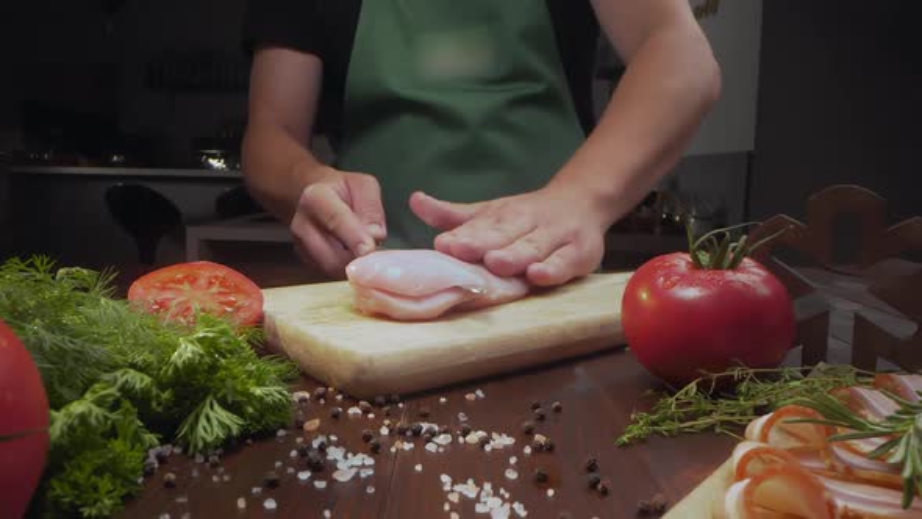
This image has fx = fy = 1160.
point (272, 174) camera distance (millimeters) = 1254
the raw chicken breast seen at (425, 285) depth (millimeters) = 853
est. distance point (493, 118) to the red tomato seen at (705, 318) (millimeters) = 500
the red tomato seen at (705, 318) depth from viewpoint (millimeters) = 742
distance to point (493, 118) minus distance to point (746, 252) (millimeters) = 417
